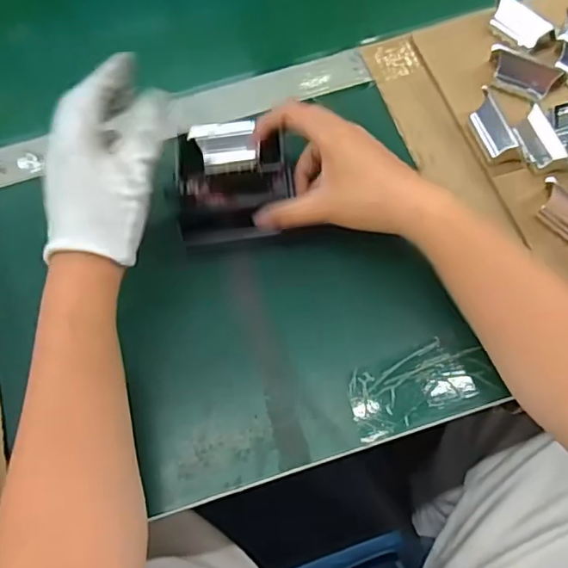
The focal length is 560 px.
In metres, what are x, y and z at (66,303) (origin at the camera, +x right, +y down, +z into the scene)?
(-0.135, 0.012, 0.350)

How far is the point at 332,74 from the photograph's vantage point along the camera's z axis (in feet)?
1.695

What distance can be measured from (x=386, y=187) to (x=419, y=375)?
0.139m

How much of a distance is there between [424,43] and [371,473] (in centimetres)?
66.6

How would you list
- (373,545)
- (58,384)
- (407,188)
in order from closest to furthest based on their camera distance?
(58,384) → (407,188) → (373,545)

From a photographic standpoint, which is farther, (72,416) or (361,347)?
(361,347)

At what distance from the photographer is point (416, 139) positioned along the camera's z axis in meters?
0.479

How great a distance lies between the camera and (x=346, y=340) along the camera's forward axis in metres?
0.418

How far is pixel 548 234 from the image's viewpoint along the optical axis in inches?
17.08

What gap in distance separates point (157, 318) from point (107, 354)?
7.7 centimetres

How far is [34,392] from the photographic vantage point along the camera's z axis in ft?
1.122

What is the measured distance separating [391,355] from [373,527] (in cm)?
59.3

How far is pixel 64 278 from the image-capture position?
35.4 cm

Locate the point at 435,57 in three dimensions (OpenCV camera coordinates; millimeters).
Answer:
(137, -205, 508)

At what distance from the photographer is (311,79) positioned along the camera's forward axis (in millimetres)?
516

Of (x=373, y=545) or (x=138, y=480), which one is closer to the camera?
(x=138, y=480)

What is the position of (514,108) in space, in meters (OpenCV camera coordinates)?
(0.199, -0.151, 0.485)

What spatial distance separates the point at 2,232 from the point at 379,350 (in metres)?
0.325

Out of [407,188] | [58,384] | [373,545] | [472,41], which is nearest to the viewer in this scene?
[58,384]

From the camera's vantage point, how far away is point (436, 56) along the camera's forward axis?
0.508 meters

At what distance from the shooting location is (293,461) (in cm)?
39.3

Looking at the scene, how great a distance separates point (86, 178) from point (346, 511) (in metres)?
0.734

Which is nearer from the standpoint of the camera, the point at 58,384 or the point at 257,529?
the point at 58,384
